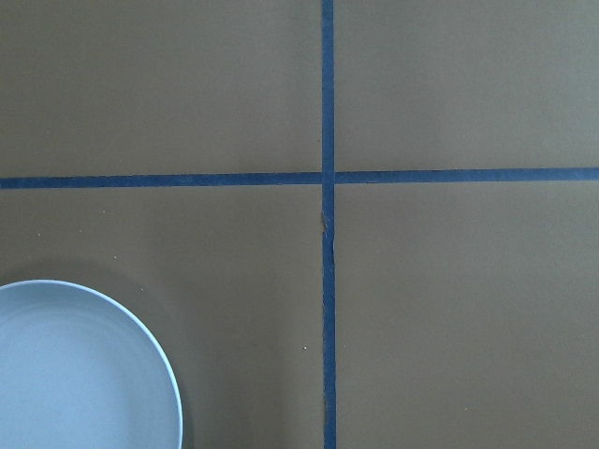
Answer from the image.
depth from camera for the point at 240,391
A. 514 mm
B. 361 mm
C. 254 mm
B
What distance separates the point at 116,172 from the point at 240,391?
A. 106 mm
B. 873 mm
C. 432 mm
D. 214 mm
D
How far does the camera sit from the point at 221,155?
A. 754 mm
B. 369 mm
B
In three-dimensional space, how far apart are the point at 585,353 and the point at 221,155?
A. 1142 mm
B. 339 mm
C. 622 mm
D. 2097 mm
B
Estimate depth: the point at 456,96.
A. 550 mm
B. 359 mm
B
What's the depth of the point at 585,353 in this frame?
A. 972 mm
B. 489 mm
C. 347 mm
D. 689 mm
C
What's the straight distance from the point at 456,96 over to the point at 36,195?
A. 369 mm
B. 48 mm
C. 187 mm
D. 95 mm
A
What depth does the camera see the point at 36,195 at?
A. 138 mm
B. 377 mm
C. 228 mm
B
